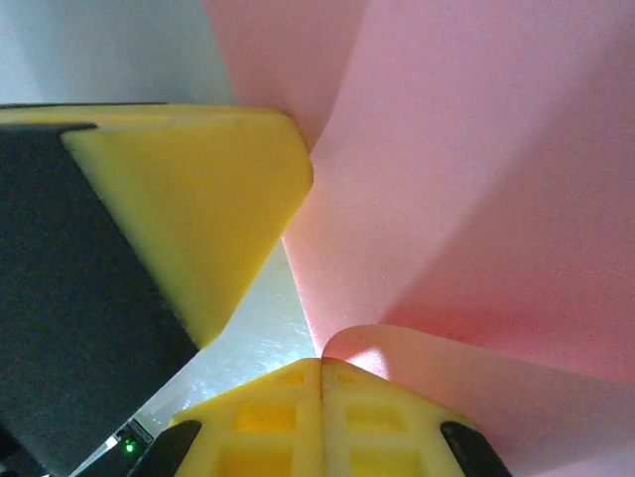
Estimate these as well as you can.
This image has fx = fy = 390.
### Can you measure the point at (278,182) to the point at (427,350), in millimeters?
51mm

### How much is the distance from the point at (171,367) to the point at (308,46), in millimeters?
62mm

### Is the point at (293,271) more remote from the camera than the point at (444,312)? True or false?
True

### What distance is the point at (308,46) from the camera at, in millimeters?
75mm

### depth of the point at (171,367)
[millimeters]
61mm

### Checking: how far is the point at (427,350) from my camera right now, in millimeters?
89mm

